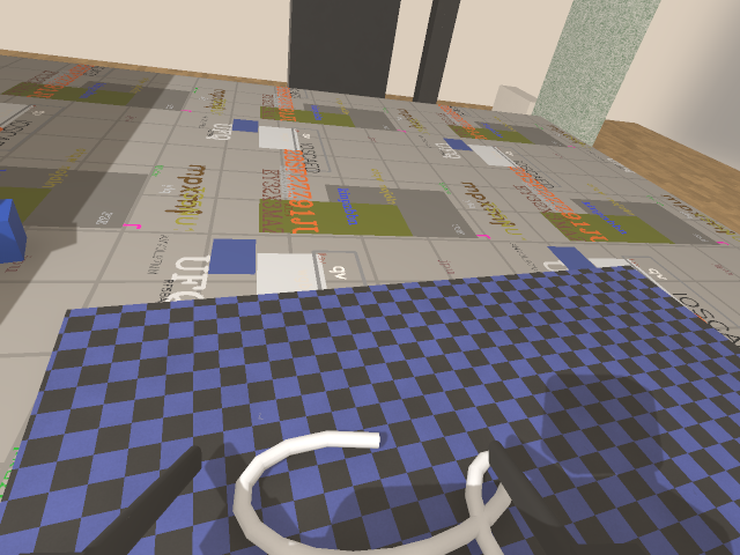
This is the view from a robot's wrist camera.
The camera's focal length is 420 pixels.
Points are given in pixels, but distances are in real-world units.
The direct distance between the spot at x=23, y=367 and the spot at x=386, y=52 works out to 194.2 cm.
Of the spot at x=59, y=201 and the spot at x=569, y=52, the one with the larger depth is the spot at x=569, y=52.
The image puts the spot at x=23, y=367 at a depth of 19.2 cm.
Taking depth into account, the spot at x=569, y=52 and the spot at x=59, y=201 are 193.0 cm apart.
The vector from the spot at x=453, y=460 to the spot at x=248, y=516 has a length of 8.8 cm.
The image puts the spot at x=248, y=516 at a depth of 14.8 cm.
